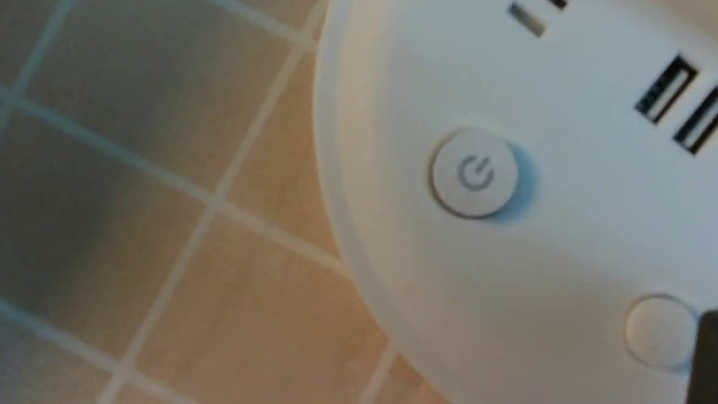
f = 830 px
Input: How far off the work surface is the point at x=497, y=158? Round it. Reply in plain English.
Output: It's 0.03m up.
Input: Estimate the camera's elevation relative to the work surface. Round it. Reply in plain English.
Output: The camera is at 0.17m.
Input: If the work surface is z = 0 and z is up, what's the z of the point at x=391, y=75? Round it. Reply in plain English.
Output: Its height is 0.03m.
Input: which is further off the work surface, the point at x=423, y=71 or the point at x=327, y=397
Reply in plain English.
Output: The point at x=423, y=71 is higher.
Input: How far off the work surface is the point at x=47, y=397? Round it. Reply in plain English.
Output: Its height is 0.00m.
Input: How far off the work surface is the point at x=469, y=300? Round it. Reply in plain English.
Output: It's 0.03m up.
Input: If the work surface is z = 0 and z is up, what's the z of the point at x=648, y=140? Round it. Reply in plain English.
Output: Its height is 0.03m.
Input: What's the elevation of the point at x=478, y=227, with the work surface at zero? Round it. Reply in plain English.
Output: Its height is 0.03m.
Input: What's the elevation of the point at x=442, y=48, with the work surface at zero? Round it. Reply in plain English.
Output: Its height is 0.03m.
